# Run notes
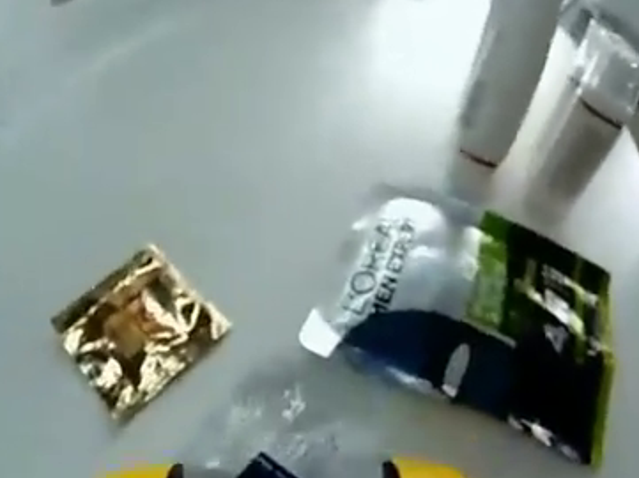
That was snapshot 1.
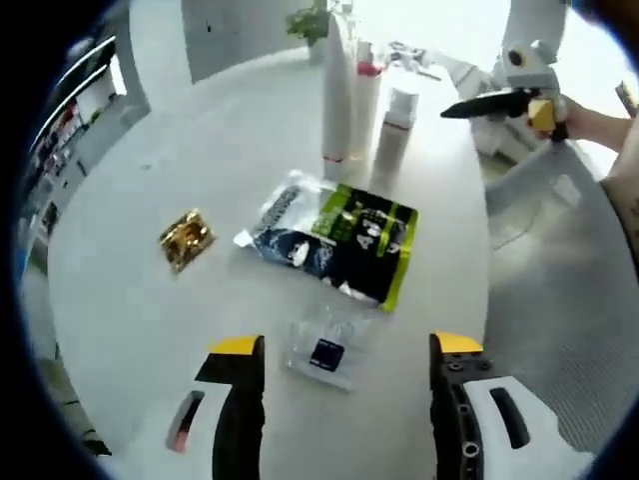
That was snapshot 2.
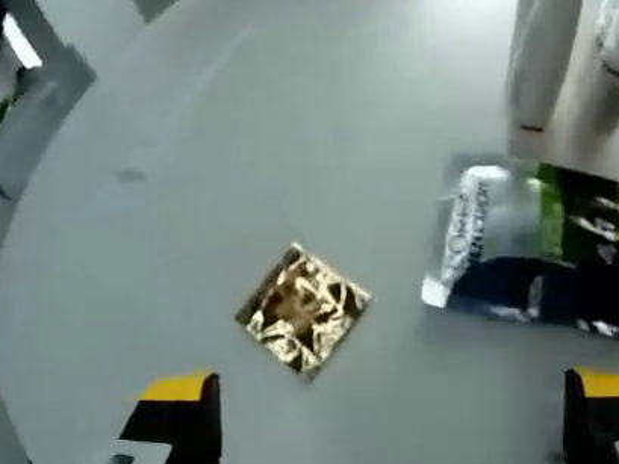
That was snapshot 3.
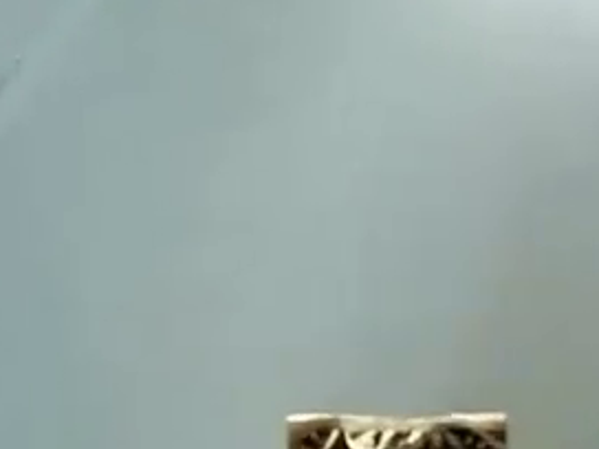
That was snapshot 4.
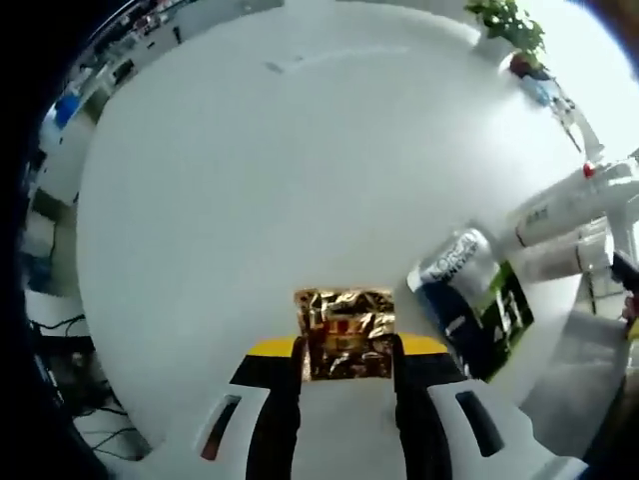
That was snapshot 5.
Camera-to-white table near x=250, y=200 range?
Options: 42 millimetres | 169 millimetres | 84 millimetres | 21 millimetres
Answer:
169 millimetres
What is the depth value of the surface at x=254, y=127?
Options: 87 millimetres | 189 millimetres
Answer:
189 millimetres
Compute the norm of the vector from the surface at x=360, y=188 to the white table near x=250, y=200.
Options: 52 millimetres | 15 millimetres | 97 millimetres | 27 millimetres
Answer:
97 millimetres
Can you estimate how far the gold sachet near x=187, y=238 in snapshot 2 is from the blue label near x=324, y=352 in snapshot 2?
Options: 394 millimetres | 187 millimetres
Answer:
187 millimetres
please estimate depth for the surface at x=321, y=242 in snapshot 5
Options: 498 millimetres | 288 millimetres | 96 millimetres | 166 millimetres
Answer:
166 millimetres
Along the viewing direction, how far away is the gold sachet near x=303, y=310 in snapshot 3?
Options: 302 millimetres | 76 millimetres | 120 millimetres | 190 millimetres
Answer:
190 millimetres
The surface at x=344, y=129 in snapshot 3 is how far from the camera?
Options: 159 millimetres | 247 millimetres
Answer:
247 millimetres
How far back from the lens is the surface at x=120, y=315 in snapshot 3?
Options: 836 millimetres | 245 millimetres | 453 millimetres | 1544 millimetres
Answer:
245 millimetres
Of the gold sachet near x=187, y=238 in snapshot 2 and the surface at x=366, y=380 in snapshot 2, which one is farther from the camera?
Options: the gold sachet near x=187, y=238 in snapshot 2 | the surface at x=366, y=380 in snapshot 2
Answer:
the gold sachet near x=187, y=238 in snapshot 2
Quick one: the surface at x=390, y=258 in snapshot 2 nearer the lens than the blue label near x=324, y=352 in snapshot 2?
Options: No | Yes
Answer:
No
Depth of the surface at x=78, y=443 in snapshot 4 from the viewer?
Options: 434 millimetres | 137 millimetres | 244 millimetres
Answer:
137 millimetres
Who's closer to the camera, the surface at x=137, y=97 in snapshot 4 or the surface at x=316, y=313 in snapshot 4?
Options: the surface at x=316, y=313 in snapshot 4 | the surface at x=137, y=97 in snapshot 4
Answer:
the surface at x=316, y=313 in snapshot 4
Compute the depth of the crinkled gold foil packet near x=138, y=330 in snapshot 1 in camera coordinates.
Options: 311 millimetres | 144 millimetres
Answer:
144 millimetres
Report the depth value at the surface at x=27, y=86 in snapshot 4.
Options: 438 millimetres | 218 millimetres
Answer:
218 millimetres
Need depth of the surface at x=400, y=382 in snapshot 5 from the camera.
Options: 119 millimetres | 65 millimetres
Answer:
65 millimetres
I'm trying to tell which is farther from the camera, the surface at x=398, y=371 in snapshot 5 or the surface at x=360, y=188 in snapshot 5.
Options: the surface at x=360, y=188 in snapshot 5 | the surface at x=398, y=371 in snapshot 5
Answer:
the surface at x=360, y=188 in snapshot 5
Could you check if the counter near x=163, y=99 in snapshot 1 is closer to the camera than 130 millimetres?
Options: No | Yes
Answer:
No
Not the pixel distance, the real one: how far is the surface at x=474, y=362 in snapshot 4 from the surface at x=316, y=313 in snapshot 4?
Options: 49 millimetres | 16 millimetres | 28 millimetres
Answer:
49 millimetres
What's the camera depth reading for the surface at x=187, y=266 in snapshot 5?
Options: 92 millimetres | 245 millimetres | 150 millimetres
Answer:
150 millimetres
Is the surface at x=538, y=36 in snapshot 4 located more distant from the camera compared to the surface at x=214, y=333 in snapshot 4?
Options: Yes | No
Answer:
Yes
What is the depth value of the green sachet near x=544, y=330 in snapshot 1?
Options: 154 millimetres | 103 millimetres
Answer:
154 millimetres
